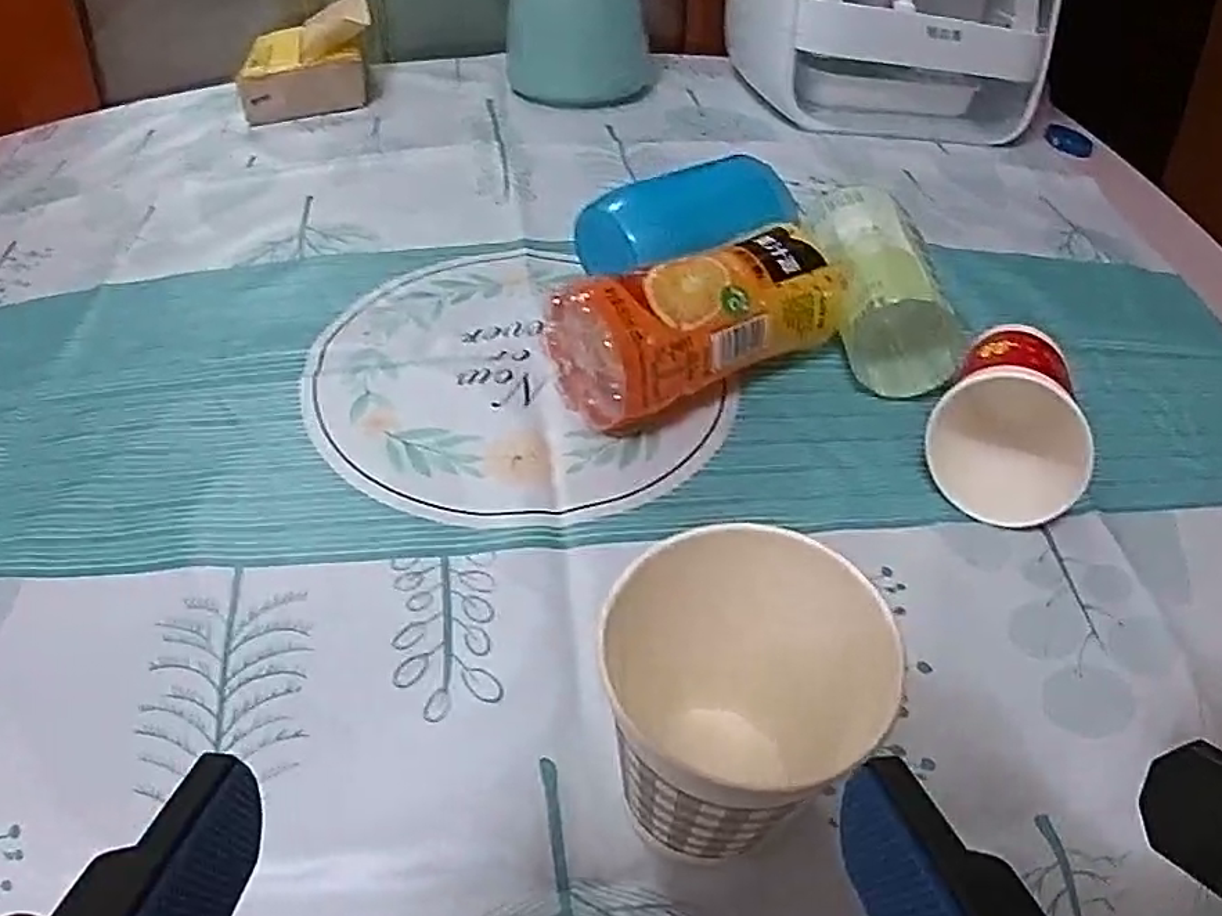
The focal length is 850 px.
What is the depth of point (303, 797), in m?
0.253
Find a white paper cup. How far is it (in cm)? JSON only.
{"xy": [749, 651], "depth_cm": 23.4}
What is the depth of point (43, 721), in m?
0.268
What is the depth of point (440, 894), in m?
0.233
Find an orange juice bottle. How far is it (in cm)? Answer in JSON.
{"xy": [633, 343], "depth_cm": 31.7}
